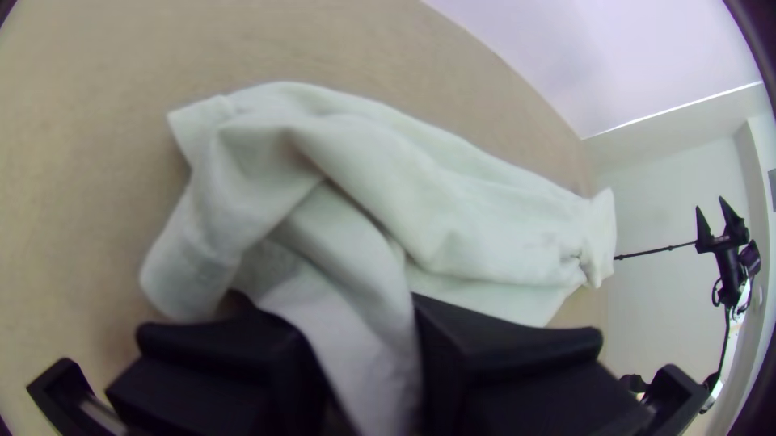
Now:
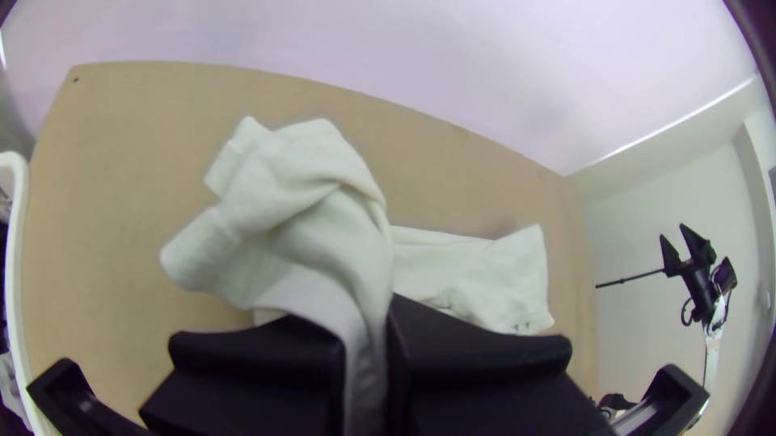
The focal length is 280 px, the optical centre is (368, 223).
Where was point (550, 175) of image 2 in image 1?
[572, 133]
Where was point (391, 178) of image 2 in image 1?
[443, 81]
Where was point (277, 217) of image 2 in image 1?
moved
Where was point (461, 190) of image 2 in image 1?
[513, 121]
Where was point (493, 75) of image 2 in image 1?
[529, 9]
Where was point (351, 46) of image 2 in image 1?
out of view
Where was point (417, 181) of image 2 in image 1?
[471, 95]
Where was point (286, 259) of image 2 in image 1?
moved
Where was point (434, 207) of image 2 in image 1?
[493, 134]
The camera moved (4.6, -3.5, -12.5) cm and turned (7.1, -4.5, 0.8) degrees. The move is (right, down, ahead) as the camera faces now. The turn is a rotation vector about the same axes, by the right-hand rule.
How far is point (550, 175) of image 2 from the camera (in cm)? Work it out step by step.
Match in image 1: (572, 133)
Lens distortion: too large to triangulate
Depth by eye ≈ 63.0 cm
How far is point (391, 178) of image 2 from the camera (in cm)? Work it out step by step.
Match in image 1: (443, 81)
Lens distortion: too large to triangulate
Depth by eye ≈ 32.6 cm
